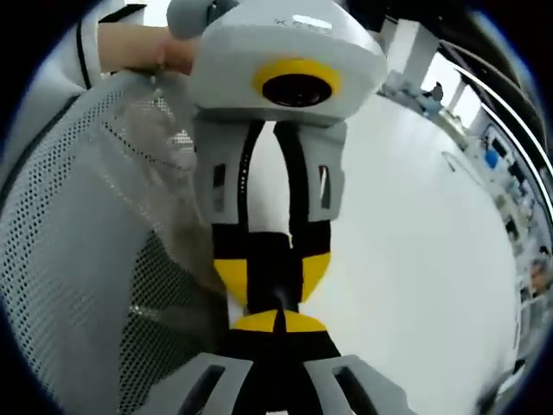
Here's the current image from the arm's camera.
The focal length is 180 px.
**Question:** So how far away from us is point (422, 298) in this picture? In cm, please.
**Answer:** ~14.7 cm.

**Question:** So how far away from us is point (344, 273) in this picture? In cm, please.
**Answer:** ~15.6 cm.

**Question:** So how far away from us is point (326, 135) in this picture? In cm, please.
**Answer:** ~9.5 cm.

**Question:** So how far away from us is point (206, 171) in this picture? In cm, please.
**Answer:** ~9.1 cm.

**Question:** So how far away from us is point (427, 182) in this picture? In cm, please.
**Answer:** ~26.4 cm.

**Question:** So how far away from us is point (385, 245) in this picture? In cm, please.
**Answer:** ~17.7 cm.

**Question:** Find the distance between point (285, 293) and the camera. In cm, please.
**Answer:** ~12.6 cm.

